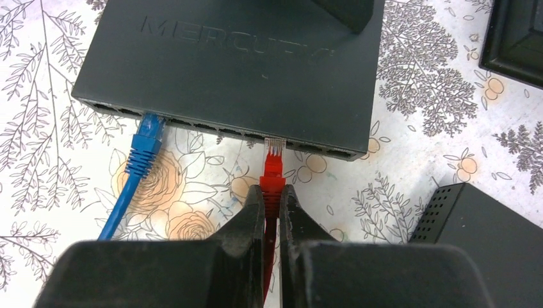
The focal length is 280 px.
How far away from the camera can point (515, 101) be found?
0.586ft

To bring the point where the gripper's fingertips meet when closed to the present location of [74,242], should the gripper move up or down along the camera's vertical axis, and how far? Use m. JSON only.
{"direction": "down", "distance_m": 0.029}

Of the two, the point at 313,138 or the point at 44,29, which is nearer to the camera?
the point at 313,138

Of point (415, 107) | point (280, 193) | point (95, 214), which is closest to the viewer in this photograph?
point (280, 193)

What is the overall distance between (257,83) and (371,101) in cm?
6.0

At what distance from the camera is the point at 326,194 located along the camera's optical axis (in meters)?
0.162

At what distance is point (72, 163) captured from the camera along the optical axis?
161mm

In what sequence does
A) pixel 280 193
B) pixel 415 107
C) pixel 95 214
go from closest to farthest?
1. pixel 280 193
2. pixel 95 214
3. pixel 415 107

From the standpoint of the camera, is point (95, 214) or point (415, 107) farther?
point (415, 107)

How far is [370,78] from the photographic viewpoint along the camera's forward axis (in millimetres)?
147

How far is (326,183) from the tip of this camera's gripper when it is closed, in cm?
3.5

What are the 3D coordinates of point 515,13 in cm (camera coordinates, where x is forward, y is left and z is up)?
(17.7, -15.5, 9.3)

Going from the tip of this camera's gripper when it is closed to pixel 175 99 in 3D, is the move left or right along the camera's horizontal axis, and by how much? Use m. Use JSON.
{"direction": "left", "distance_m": 0.049}

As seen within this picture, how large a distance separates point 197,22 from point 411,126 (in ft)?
0.460

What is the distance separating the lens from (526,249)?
0.133 metres

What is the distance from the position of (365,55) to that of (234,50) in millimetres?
70

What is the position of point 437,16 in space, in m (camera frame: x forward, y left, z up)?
(0.191, -0.114, 0.098)

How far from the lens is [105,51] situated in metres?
0.143

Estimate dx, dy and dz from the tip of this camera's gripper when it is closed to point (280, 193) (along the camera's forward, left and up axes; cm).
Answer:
(-2.0, -0.4, 0.1)

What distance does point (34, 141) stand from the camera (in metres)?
0.163

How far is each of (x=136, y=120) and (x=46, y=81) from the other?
6.4 cm

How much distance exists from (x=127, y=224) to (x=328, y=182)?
11.7 cm

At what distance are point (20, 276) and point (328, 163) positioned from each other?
0.179 meters

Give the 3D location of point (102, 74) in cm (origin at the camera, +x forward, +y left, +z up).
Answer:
(14.1, 8.8, 4.3)

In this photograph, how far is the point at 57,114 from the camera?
167 mm

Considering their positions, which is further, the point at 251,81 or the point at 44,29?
the point at 44,29

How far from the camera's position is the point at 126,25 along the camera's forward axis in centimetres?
14.7
